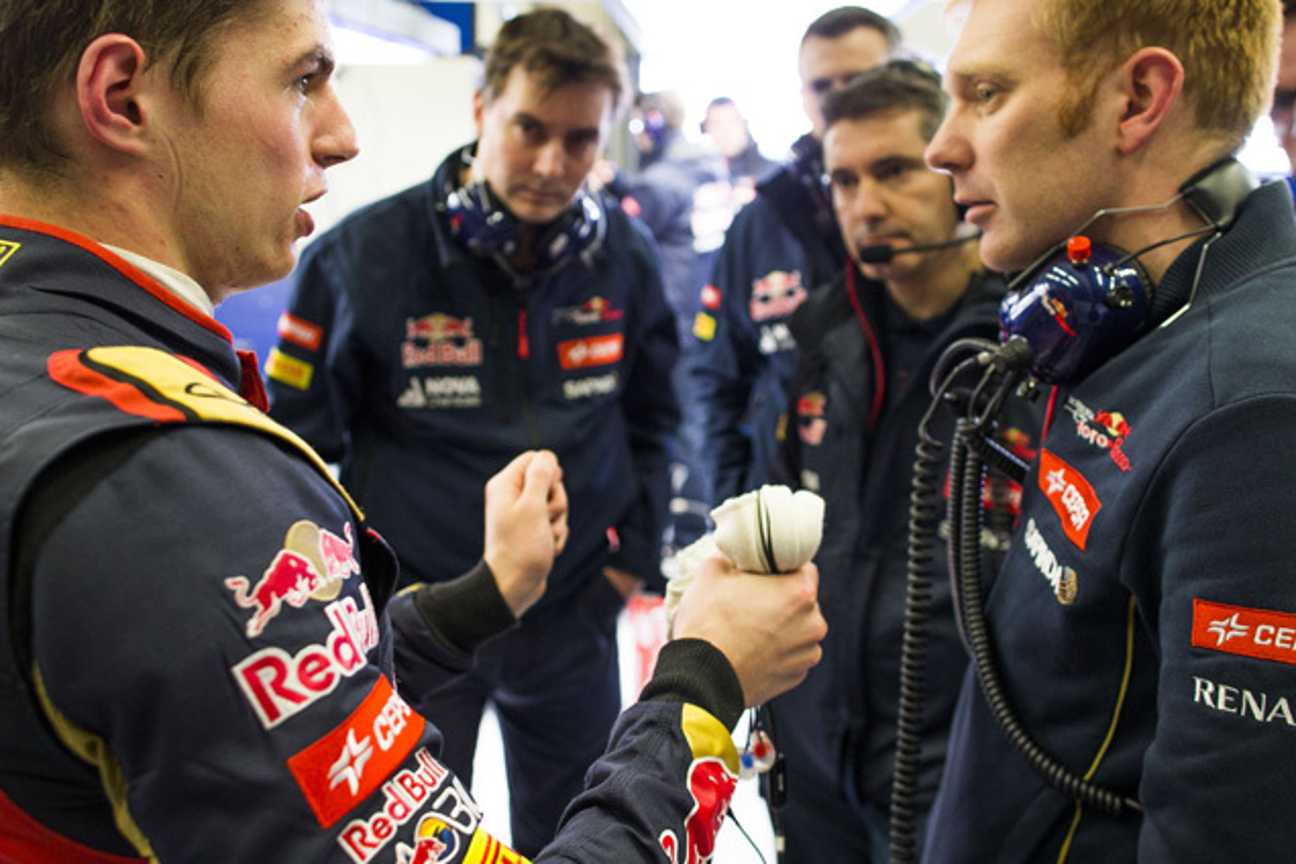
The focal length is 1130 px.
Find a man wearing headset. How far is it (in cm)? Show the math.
Location: (500, 382)
Endpoints: (500, 33), (530, 852)
Size in pixels = sqrt((530 - 500)^2 + (852 - 33)^2) = 820 px
Physical size ≈ 103.9 cm
Distance = focal length * physical size / size in pixels = 1130 * 103.9 / 820 = 143.2 cm
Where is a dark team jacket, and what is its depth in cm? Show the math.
Location: (875, 532)
Endpoints: (867, 801), (883, 288)
Size in pixels = sqrt((883 - 867)^2 + (801 - 288)^2) = 513 px
Physical size ≈ 53.4 cm
Distance = focal length * physical size / size in pixels = 1130 * 53.4 / 513 = 117.6 cm
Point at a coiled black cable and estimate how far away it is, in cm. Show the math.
Location: (987, 651)
Endpoints: (958, 422), (1097, 810)
Size in pixels = sqrt((1097 - 958)^2 + (810 - 422)^2) = 412 px
Physical size ≈ 30.3 cm
Distance = focal length * physical size / size in pixels = 1130 * 30.3 / 412 = 83.1 cm
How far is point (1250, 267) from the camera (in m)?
0.744
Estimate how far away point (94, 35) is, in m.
0.628
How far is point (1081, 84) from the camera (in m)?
0.835
